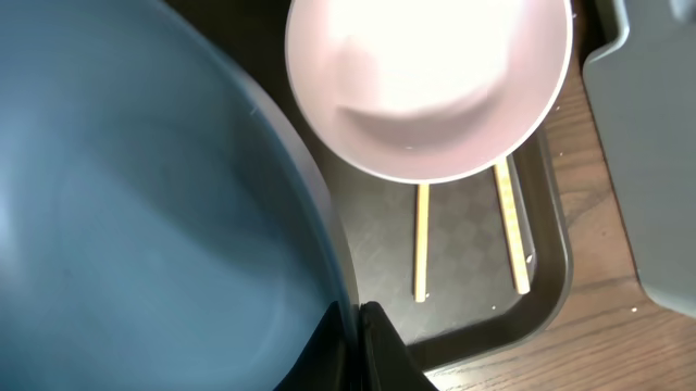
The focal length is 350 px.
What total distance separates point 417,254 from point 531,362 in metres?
0.107

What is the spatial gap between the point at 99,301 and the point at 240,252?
0.065 metres

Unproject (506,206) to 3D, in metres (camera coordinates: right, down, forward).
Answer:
(0.093, 0.006, 0.211)

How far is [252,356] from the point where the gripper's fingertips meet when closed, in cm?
5.4

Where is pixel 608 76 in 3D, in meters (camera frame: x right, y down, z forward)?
(0.140, -0.065, 0.190)

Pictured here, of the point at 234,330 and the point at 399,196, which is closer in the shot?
the point at 234,330

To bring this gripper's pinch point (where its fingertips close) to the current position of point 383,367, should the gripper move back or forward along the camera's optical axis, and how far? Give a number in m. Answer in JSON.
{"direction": "back", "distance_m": 0.035}

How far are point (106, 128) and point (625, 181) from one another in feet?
0.856

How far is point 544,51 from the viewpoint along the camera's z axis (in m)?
0.153

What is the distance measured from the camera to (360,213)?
0.683 feet

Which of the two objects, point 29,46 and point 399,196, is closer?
point 29,46

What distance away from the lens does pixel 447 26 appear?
19.6cm

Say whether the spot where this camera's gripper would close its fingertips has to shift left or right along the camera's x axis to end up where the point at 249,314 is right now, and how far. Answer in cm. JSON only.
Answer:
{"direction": "left", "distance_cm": 3.6}

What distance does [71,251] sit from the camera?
134mm

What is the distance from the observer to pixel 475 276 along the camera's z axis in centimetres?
21.6

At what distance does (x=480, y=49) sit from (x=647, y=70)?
7.8cm

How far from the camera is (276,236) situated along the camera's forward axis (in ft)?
0.376

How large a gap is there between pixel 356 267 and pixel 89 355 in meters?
0.131

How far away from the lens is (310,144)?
203 millimetres

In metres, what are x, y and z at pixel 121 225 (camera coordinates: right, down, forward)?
(-0.086, 0.011, 0.131)

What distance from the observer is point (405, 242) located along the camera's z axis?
21.2cm

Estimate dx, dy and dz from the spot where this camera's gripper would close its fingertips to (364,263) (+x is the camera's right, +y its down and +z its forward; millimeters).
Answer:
(9, 6, 116)

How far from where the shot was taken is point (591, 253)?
0.725 ft

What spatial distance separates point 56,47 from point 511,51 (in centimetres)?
18.2

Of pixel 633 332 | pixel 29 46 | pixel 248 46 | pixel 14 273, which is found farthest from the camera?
pixel 633 332

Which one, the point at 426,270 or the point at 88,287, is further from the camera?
the point at 426,270

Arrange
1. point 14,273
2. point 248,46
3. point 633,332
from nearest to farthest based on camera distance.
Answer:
1. point 14,273
2. point 248,46
3. point 633,332
